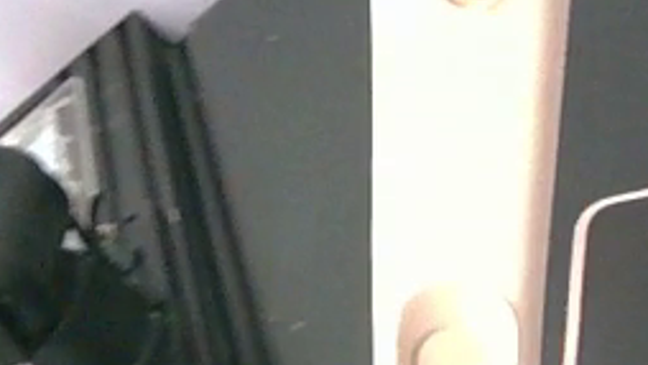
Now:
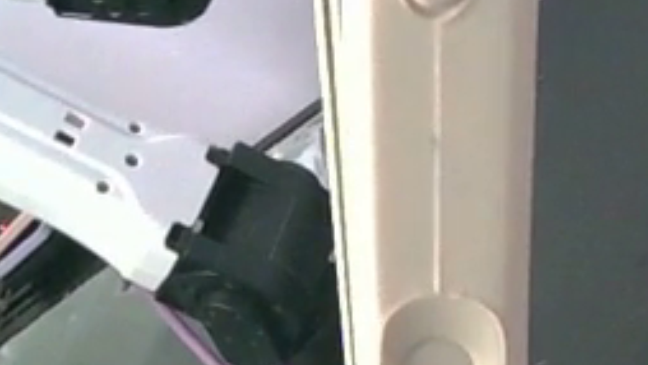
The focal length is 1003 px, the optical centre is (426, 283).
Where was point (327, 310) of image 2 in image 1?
[65, 298]
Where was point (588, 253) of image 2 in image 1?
[332, 212]
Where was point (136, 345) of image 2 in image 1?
out of view
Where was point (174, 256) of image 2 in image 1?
out of view
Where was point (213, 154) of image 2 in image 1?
out of view
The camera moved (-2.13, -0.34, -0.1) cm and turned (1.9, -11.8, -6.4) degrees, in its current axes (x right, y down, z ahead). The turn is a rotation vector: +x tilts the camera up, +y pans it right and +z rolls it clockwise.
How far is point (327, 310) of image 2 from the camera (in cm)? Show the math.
Match in image 1: (65, 298)
Lens distortion: small
With the camera's turn undone = (65, 298) rotated by (-1.9, 11.8, 6.4) degrees = (283, 303)
Shift in x = 283 - 327 = -44 px
Pixels from centre = 283 - 426 = -143 px
Depth = (focal length × move right - pixels from centre × move ahead) / shift = (1003 × (-2.13) - (-143) × (-0.1)) / (-44) = (-2136.39 - 14.3) / (-44) = -2150.69 / (-44) = 48.9 cm
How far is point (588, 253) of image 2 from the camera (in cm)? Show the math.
Match in image 1: (332, 212)
Lens distortion: small
With the camera's turn undone = (332, 212) rotated by (-1.9, 11.8, 6.4) degrees = (546, 247)
Shift in x = 546 - 588 = -42 px
Pixels from centre = 546 - 426 = 120 px
Depth = (focal length × move right - pixels from centre × move ahead) / shift = (1003 × (-2.13) - 120 × (-0.1)) / (-42) = (-2136.39 - (-12)) / (-42) = -2124.39 / (-42) = 50.6 cm
